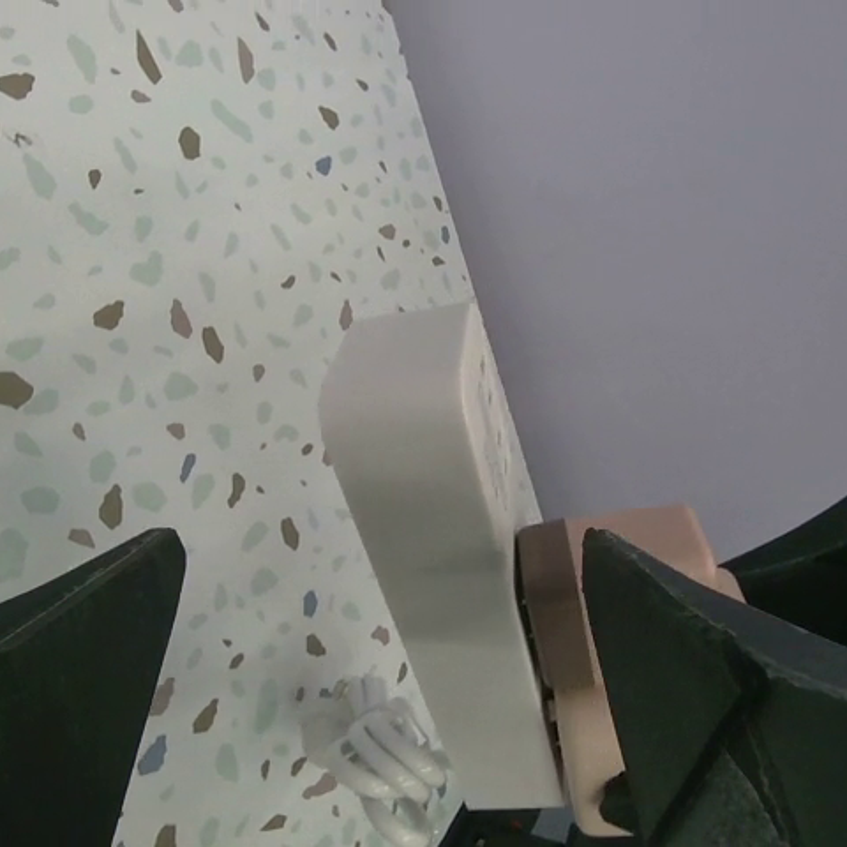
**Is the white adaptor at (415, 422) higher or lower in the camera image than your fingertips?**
higher

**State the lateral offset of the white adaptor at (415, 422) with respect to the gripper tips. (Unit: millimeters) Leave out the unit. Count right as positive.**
+8

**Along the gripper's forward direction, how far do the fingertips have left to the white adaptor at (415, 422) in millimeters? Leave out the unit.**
12

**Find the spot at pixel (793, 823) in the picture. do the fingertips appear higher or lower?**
higher

